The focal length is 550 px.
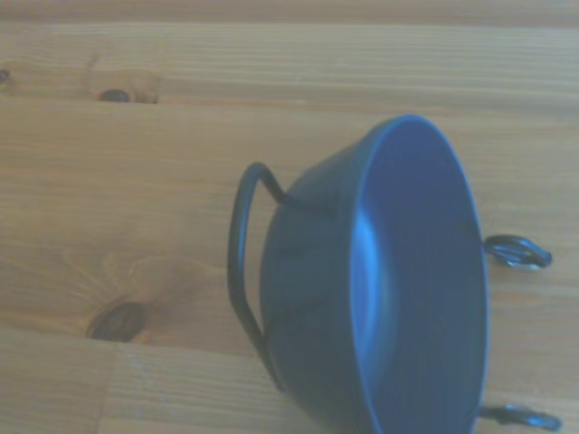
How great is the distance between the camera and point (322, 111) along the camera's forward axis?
31.2 centimetres

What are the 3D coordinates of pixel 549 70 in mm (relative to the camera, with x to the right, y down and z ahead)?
(141, -81, 304)

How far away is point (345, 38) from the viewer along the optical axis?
0.326 meters

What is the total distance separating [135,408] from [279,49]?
212mm

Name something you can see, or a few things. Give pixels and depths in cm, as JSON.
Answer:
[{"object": "bowl", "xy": [389, 289], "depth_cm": 27.5}]

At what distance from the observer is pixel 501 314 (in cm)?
26.4

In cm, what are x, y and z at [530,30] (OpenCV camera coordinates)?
(13.5, -10.6, 31.4)

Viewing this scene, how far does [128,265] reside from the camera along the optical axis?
11.59 inches

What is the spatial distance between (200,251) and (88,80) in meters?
0.134

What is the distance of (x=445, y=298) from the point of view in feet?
0.870

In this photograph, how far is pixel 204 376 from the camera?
0.270 metres

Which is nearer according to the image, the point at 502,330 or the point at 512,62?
the point at 502,330

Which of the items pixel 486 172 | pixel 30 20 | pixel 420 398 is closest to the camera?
pixel 420 398

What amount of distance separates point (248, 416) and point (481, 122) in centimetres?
19.2

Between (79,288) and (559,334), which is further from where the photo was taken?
(79,288)

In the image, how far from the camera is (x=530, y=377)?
253mm

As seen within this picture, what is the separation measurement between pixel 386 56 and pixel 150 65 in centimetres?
14.0

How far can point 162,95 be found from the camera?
0.328 m
